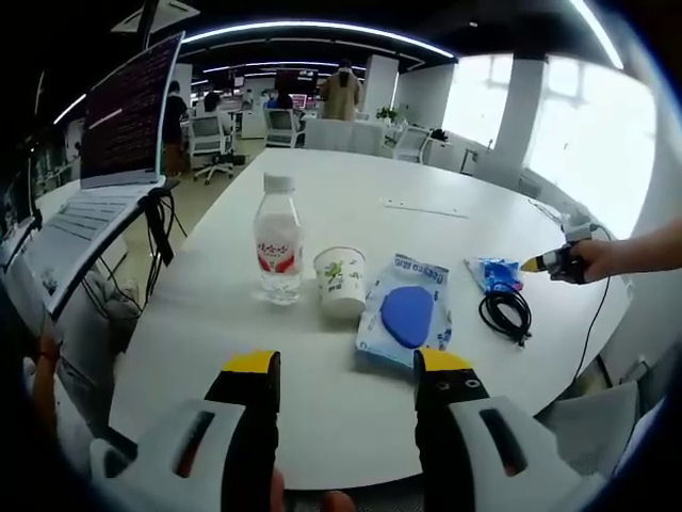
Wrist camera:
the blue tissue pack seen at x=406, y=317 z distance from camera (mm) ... 290
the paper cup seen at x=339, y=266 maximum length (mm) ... 92
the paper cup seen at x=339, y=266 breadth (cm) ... 5.7
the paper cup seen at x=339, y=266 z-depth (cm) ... 28.2
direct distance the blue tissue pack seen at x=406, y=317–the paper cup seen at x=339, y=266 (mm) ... 115
